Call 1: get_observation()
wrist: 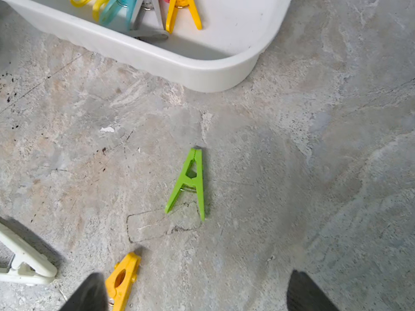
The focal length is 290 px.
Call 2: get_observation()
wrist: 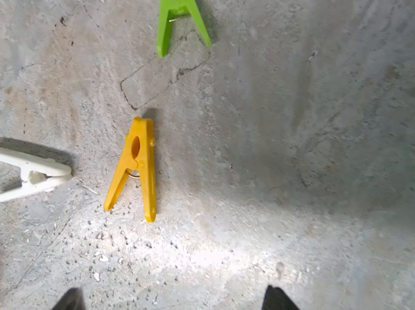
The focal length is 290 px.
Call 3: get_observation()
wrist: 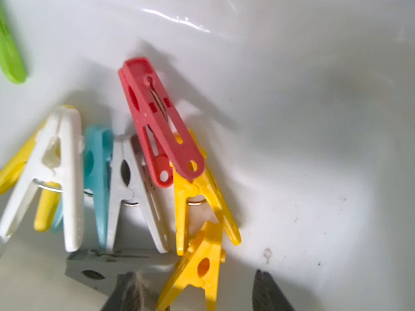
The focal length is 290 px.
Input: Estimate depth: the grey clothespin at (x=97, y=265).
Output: Seen from the camera, the grey clothespin at (x=97, y=265) lies at a depth of 14.3 cm.
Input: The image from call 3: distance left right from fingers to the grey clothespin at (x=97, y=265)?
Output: Laterally, the grey clothespin at (x=97, y=265) lies away from the gripper tips by 4.7 cm left.
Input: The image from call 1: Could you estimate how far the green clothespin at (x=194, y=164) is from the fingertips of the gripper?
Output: The straight-line distance between the gripper tips and the green clothespin at (x=194, y=164) is 12.8 cm.
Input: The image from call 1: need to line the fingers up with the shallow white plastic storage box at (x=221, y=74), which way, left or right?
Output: To center on the shallow white plastic storage box at (x=221, y=74), the arm must translate right.
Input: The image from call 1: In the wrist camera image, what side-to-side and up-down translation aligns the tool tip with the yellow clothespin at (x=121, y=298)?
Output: The lateral and vertical move bringing the gripper in line with the yellow clothespin at (x=121, y=298) is 4.6 cm left and 9.2 cm down.
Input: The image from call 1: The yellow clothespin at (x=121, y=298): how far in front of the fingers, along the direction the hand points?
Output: Looking down the gripper's axis, the fingertips are behind the yellow clothespin at (x=121, y=298) by 5.9 cm.
